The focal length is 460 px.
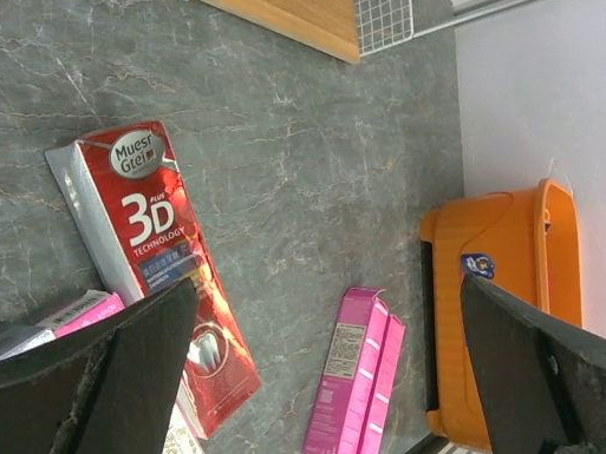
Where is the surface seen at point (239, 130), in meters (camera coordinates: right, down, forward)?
(-0.053, -0.081, 0.391)

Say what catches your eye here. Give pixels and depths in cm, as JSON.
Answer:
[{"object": "red carton", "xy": [158, 252], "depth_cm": 28.2}]

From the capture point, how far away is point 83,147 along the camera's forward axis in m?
0.249

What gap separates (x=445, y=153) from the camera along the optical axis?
74.1 centimetres

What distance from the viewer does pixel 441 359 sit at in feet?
2.003

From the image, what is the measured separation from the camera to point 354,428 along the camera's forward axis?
42.7 cm

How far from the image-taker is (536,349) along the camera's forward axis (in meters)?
0.091

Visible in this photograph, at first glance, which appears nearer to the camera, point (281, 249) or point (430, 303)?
point (281, 249)

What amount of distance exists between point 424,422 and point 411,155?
371mm

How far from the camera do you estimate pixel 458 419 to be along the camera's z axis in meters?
0.594

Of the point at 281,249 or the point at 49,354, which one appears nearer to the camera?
the point at 49,354

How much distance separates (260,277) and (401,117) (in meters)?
0.343

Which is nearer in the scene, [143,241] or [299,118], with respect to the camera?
[143,241]

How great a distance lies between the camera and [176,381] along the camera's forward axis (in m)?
0.132

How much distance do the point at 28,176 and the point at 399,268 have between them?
1.435 feet

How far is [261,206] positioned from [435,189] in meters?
0.379

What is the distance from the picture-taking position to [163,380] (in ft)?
0.404

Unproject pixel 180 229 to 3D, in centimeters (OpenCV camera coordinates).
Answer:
(-7.6, 0.2, 29.4)
